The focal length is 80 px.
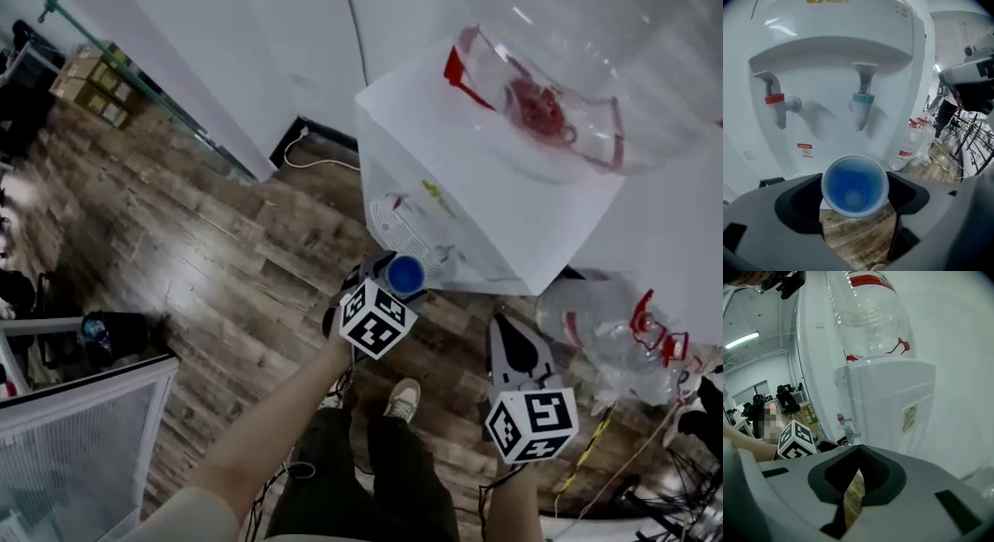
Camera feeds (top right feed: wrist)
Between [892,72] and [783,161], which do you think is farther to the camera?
[783,161]

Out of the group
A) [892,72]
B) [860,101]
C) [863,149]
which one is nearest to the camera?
[860,101]

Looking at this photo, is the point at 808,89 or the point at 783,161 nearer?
the point at 808,89

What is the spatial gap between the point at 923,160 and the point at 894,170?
0.509 m

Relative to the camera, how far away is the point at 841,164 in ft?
0.327

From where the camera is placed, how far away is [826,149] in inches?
6.56

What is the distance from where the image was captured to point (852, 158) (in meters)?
0.104

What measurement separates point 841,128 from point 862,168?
8.2 centimetres

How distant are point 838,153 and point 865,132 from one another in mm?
78

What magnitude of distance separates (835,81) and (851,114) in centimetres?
6.0

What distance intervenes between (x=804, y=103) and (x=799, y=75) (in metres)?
0.048

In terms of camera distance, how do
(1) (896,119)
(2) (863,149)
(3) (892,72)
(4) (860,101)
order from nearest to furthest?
1. (4) (860,101)
2. (3) (892,72)
3. (1) (896,119)
4. (2) (863,149)

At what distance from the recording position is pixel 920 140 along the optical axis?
0.730 m

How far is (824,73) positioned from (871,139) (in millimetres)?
150

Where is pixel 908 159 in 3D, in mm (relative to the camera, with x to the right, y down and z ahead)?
(545, 260, 781)

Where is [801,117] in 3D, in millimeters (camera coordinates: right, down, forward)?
(-103, -32, 121)

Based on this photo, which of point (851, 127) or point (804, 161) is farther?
point (804, 161)

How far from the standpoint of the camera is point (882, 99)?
13.0 centimetres

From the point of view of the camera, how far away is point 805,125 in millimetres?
130

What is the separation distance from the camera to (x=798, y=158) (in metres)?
0.165

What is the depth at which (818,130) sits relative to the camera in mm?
142

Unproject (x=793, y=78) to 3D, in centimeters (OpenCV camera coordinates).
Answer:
(-10.0, -9.0, 8.6)

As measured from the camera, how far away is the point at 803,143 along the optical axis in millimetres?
147
